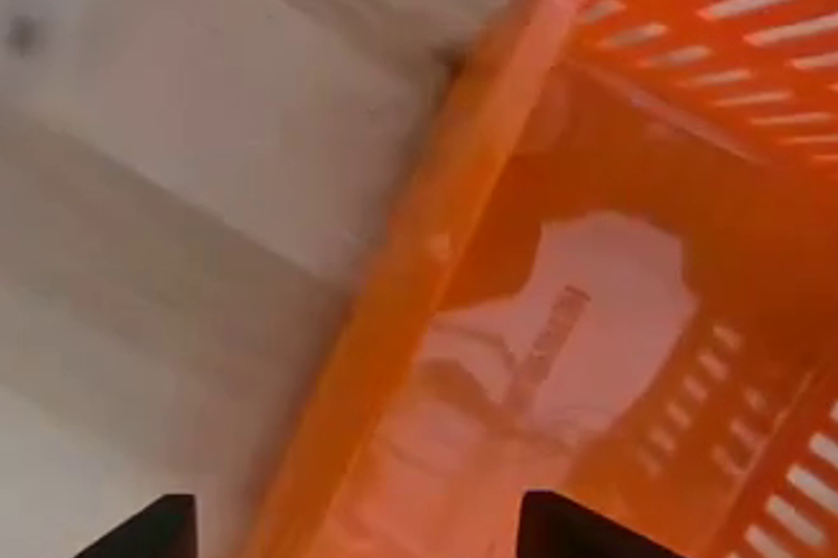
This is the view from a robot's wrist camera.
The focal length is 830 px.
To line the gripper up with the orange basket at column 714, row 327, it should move 8.0 cm to the right and 0.7 cm up.
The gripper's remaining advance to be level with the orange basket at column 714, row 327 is 8.0 cm.
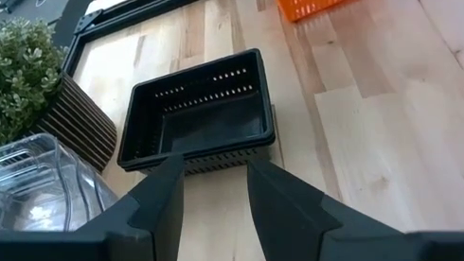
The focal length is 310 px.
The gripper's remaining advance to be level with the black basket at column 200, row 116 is 26.9 cm.
